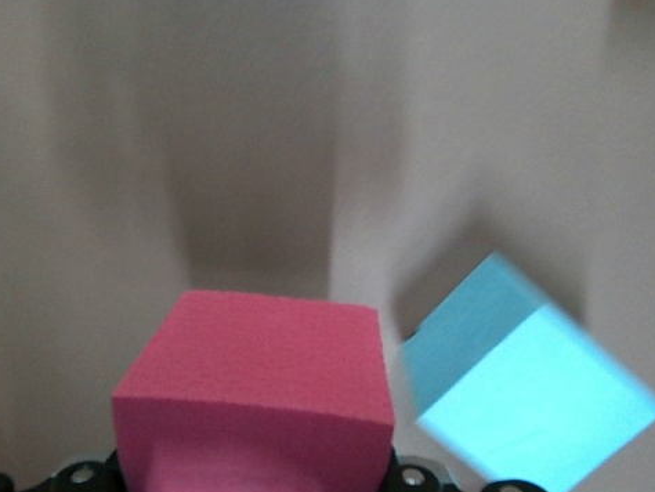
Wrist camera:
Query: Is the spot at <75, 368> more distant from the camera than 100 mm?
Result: yes
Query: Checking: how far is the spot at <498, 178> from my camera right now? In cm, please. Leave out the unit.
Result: 22.7
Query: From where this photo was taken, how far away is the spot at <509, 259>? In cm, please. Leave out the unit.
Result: 23.6
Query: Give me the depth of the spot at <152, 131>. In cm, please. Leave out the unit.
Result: 22.3
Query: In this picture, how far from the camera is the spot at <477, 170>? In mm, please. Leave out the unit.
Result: 226
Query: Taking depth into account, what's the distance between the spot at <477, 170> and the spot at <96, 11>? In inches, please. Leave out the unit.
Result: 6.7
